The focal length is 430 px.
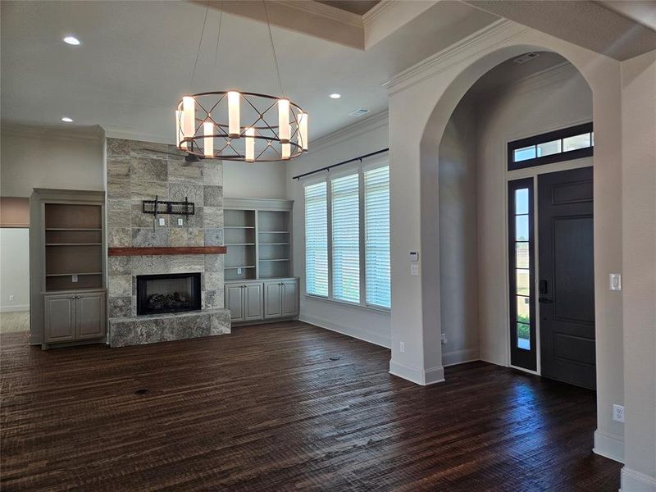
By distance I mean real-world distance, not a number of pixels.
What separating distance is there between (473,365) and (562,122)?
117 inches

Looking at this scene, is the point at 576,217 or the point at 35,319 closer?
the point at 576,217

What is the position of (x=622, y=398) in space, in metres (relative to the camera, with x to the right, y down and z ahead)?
(2.05, 1.06, 2.96)

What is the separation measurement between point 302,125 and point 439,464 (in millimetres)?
2956

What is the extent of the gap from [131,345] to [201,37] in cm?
490

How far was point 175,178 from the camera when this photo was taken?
7469 millimetres

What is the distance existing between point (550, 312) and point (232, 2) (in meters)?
4.39

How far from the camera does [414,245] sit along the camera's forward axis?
468 centimetres

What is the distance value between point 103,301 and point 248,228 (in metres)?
3.00

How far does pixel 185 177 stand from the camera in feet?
24.8

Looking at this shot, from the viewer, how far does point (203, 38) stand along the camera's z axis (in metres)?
3.95

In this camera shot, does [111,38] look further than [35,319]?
No

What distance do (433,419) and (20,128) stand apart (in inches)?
297

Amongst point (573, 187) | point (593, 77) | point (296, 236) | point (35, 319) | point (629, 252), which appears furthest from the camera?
point (296, 236)

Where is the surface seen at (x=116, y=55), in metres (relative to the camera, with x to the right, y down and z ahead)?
(-2.14, -1.92, 4.29)

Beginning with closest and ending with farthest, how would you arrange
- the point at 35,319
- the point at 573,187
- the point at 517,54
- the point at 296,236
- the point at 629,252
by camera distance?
the point at 629,252 → the point at 517,54 → the point at 573,187 → the point at 35,319 → the point at 296,236

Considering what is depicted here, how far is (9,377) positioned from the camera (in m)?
5.08

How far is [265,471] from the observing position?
114 inches

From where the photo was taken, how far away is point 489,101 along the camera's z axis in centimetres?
533

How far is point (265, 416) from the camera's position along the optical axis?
386 centimetres

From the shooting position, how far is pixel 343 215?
7191 mm

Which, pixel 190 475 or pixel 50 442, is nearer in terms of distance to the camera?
pixel 190 475

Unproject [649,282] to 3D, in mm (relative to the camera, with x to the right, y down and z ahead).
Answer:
(1906, 217, 2529)
